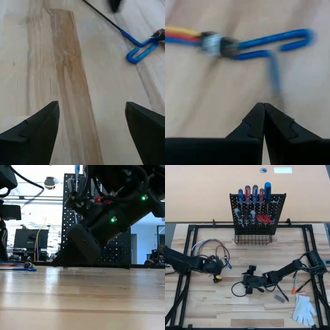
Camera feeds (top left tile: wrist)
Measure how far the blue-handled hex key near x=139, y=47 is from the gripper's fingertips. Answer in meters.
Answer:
0.145
